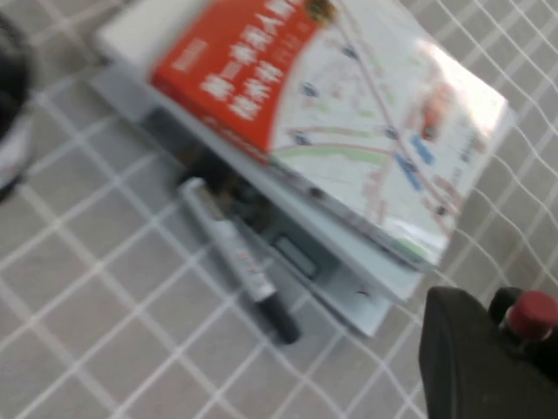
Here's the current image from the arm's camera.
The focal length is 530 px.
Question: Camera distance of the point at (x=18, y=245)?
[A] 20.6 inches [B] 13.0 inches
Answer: [B] 13.0 inches

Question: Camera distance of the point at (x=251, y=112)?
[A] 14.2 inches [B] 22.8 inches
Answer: [A] 14.2 inches

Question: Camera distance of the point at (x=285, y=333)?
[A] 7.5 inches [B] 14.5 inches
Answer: [B] 14.5 inches

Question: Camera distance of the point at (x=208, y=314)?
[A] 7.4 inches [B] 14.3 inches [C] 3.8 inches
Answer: [B] 14.3 inches

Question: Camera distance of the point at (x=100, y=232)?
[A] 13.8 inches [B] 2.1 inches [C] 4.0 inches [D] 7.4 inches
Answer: [A] 13.8 inches

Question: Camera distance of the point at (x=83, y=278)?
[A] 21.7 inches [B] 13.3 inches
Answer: [B] 13.3 inches

